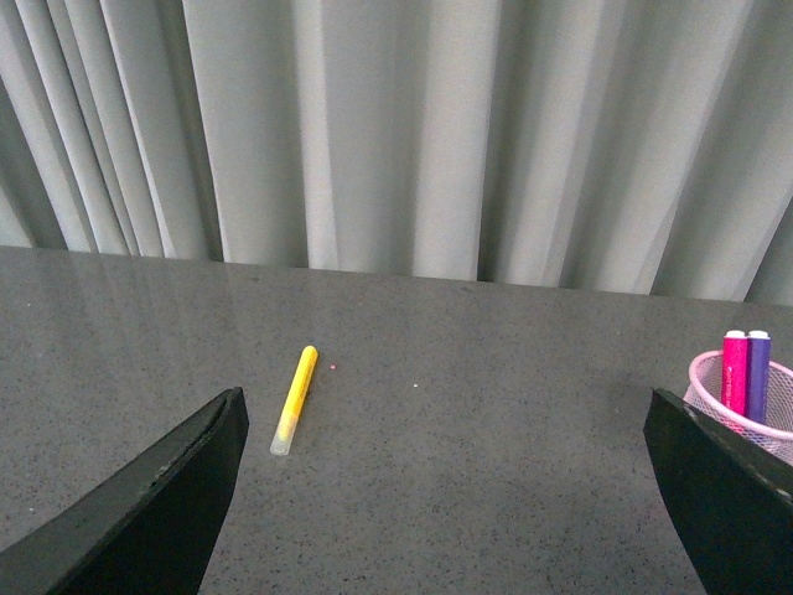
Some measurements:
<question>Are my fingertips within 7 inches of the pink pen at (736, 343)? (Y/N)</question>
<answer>N</answer>
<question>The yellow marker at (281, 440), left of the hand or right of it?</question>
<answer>left</answer>
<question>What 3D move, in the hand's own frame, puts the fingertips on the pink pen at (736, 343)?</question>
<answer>9.9 inches right, 5.7 inches down, 9.2 inches forward</answer>
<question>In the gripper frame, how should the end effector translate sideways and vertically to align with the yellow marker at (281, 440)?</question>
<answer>4.1 inches left, 9.2 inches down</answer>
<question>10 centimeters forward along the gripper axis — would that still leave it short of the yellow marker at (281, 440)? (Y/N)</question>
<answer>Y</answer>
